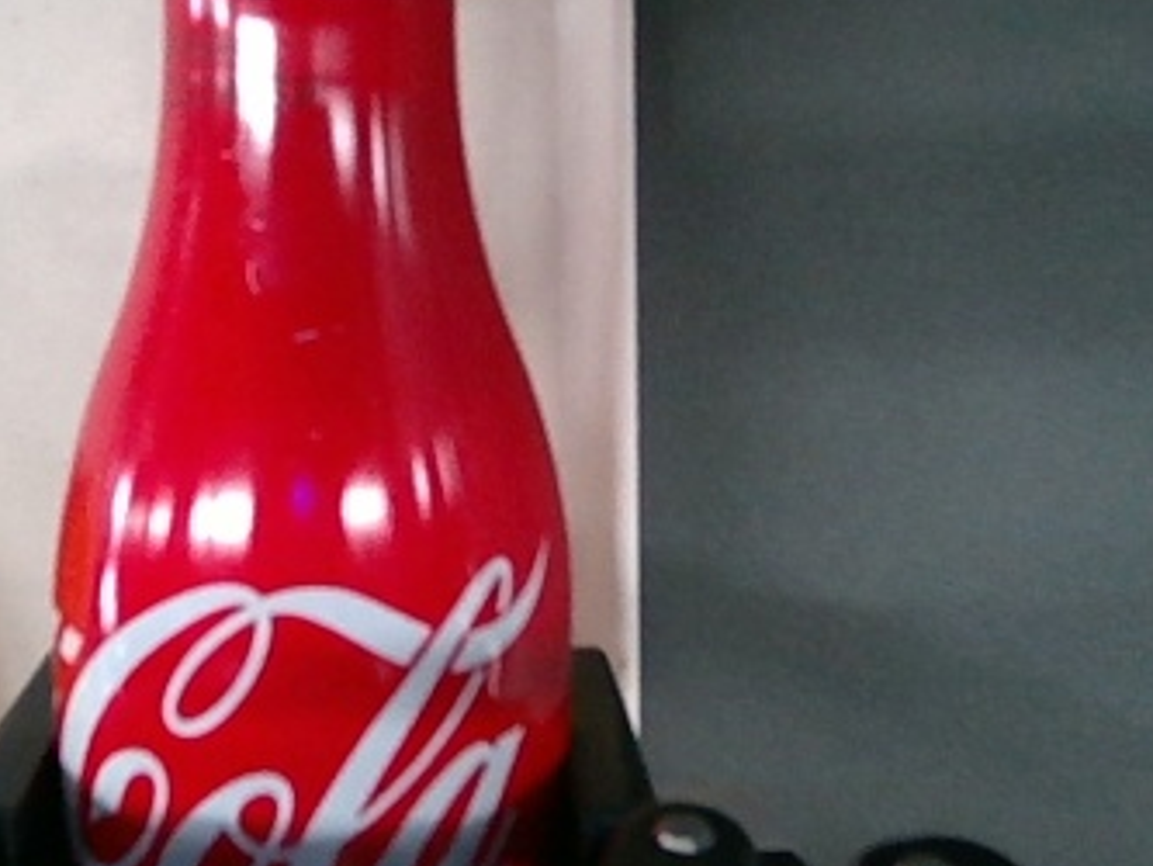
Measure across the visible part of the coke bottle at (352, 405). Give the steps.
True size ≈ 4.3 cm
Endpoints: (88, 405), (534, 405)
Apparent size = 534 - 88 = 446 px
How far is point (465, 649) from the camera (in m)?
0.119
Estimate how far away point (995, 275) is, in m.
0.180
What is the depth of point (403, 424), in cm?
11.9
